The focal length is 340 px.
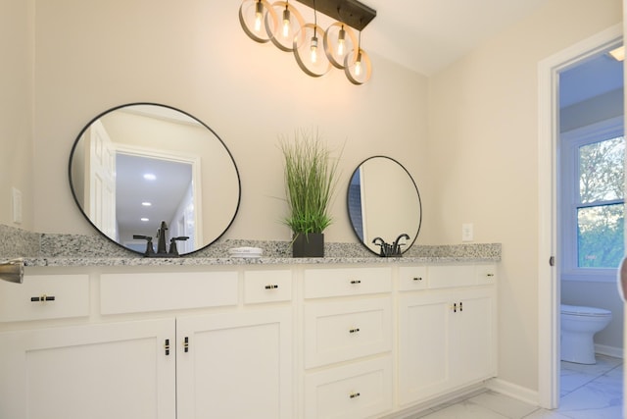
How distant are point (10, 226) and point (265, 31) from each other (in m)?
1.58

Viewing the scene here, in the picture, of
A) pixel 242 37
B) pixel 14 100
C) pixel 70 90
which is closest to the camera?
pixel 14 100

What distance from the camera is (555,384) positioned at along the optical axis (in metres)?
2.01

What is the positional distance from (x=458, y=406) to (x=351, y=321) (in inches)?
39.5

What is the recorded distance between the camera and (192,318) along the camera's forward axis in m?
1.29

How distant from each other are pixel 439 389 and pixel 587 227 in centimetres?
273

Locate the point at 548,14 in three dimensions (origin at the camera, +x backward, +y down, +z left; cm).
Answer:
(-213, -122, -147)

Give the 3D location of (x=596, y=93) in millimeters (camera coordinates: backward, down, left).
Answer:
(-3334, -1131, -2766)

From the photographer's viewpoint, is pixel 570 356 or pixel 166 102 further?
pixel 570 356

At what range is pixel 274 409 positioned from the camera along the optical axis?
4.71ft

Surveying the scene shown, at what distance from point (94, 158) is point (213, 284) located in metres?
0.85

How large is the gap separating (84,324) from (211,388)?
507 millimetres

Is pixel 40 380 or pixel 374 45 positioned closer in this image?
pixel 40 380

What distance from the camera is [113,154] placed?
164 centimetres

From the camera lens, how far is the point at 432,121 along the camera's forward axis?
282 centimetres

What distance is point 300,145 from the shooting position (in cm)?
217

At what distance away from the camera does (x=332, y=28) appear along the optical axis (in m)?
2.25

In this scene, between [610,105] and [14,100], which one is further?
[610,105]

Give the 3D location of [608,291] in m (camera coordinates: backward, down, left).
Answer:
(-3.22, 0.78, -2.79)

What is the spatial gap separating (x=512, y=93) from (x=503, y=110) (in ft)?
0.38

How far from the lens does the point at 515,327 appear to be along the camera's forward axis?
220 cm

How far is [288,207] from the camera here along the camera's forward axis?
6.89 feet

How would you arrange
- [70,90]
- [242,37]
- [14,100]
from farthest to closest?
1. [242,37]
2. [70,90]
3. [14,100]
